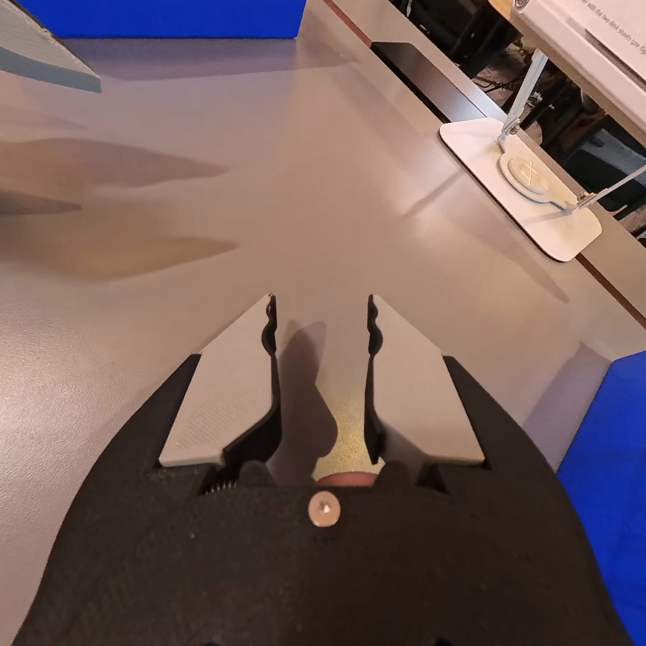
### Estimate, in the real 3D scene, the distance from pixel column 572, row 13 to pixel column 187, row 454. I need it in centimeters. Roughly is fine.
38

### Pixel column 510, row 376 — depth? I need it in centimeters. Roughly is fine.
21

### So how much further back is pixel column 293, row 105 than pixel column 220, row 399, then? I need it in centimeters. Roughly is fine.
20

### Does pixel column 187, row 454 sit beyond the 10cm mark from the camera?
No

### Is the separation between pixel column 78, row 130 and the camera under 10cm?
No

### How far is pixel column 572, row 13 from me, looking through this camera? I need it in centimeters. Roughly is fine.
21

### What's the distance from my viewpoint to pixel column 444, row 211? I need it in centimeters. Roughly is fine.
28

